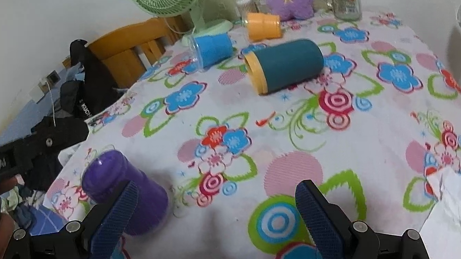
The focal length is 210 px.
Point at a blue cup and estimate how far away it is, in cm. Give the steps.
Position in the image: (209, 49)
Edge pixels: (209, 35), (214, 64)
Size in the image = √((214 - 209)² + (64 - 35)²) = 29 px
True size ≈ 6.0 cm
Depth = focal length × true size / size in the image = 210 × 6.0 / 29 = 43.4 cm
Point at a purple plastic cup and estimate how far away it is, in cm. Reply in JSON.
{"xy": [110, 168], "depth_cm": 17.2}
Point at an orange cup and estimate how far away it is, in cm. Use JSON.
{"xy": [262, 26], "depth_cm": 41.9}
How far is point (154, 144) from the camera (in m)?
0.309
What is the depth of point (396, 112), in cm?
18.9
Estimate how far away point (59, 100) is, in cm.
103.5
